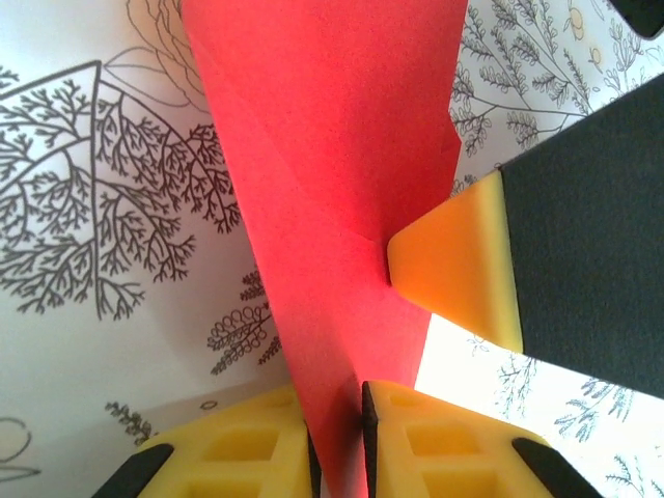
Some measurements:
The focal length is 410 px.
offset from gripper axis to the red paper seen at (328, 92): 4 millimeters left; 63 millimeters up
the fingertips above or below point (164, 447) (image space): above
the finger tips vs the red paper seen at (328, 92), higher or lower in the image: lower
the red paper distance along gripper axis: 38 millimeters
